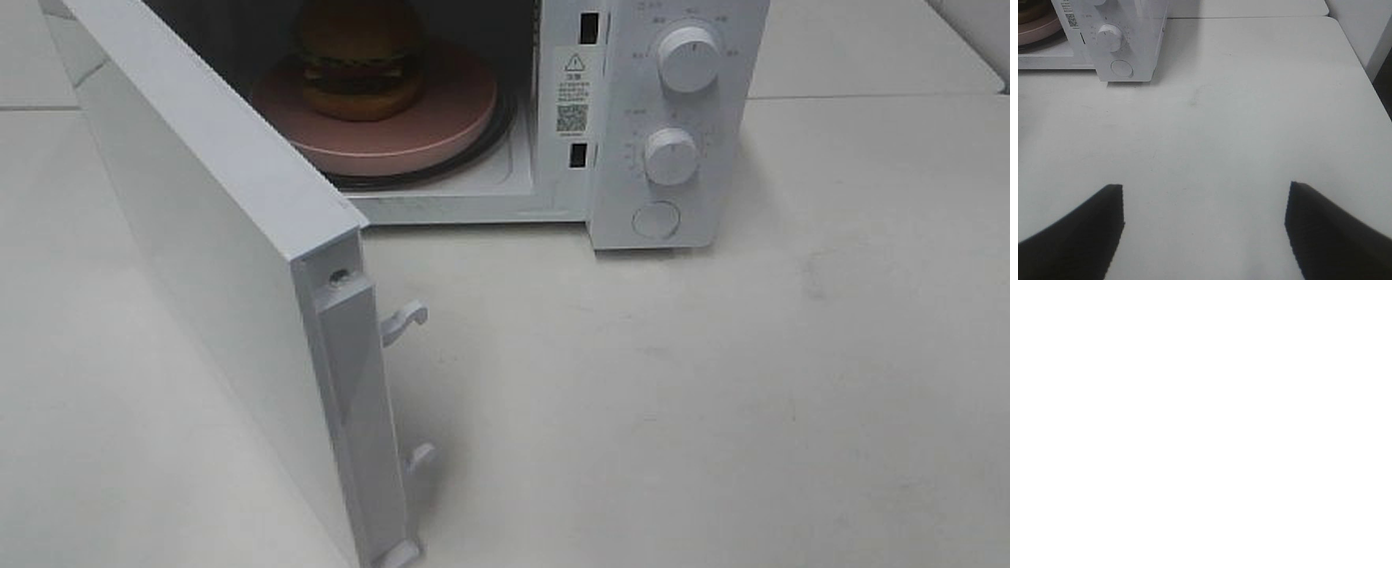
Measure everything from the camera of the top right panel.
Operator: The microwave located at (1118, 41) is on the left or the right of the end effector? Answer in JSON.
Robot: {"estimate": "left"}
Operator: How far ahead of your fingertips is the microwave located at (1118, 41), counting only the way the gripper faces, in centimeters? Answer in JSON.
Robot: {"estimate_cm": 36.2}
